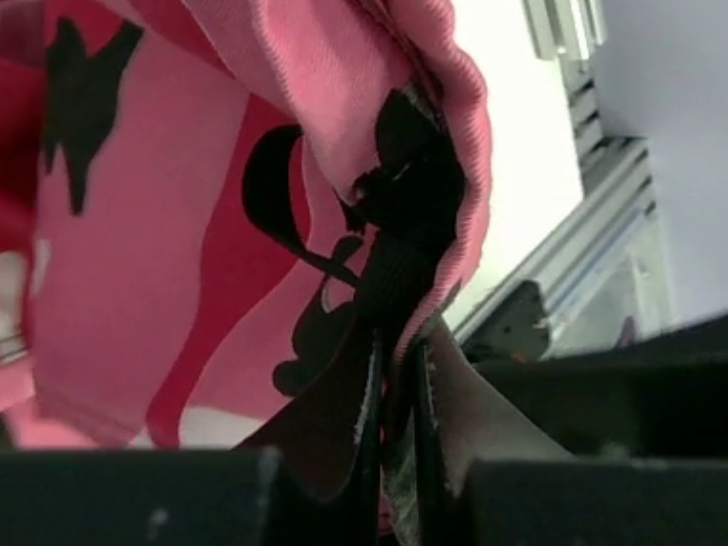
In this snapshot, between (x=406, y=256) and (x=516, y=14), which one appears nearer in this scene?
(x=406, y=256)

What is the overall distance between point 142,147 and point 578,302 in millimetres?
508

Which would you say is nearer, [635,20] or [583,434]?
[583,434]

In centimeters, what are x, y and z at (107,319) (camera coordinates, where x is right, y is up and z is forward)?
(-7.8, -1.4, 23.6)

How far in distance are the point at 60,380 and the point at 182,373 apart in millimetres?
66

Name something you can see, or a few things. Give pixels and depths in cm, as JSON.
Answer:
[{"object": "trousers", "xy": [182, 147], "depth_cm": 19.9}]

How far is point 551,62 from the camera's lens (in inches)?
22.15

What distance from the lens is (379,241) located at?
0.428 feet

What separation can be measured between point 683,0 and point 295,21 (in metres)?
0.583

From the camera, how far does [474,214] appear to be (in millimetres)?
123

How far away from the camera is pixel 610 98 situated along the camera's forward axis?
69.0 cm

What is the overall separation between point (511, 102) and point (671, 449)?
1.167ft

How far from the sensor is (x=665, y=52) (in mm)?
626

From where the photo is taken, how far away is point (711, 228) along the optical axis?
706 millimetres

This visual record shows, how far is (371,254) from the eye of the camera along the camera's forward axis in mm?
131

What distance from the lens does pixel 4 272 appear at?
278mm

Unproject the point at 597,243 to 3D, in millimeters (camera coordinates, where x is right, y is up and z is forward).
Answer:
(209, 27, 660)
